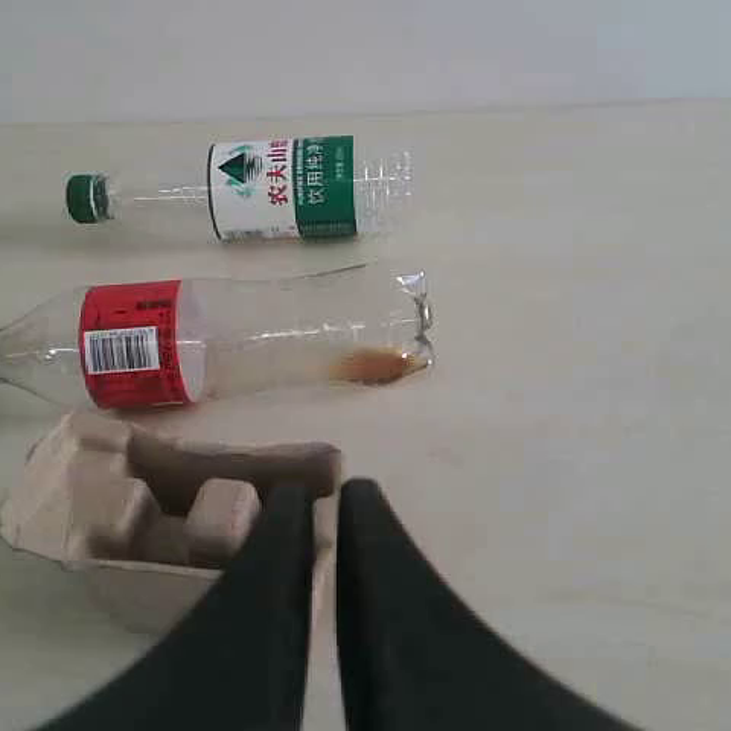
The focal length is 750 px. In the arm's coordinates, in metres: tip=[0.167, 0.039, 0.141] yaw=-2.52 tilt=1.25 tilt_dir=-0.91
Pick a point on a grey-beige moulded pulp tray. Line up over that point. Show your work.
Grey-beige moulded pulp tray: pixel (133, 520)
Going straight down, the gripper lands: below the picture
Error right in the picture ≈ -0.084 m
Error up in the picture ≈ 0.104 m
Picture right, in the arm's axes = (cos(yaw), sin(yaw)) = (cos(-2.52), sin(-2.52)) = (-0.813, -0.582)
Picture up, in the arm's axes = (-sin(yaw), cos(yaw)) = (0.582, -0.813)
Move = error right × picture right + error up × picture up = -0.084 × (-0.813, -0.582) + 0.104 × (0.582, -0.813) = (0.129, -0.036) m
New position = tip + move = (0.167, 0.039) + (0.129, -0.036) = (0.296, 0.003) m
Distance to move = √(0.129² + (-0.036)²) = 0.134 m
Lined up already (within 0.02 m)? 0.134 ≥ 0.02, so no
